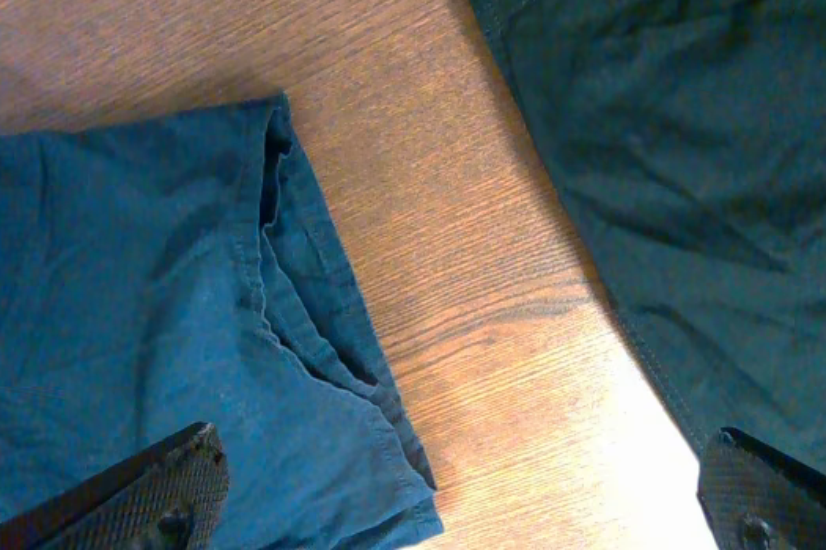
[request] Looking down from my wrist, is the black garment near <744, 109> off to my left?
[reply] No
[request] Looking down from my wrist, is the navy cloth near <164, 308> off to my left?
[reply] Yes
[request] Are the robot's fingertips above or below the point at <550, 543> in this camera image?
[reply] Above
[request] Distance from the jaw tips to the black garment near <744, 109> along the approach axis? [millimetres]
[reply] 183 millimetres
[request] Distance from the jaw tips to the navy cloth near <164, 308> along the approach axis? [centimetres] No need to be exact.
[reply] 17 centimetres
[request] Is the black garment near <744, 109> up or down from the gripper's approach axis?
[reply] Up
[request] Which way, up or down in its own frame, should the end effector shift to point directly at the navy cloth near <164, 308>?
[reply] Down
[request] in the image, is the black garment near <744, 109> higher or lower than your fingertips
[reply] Higher
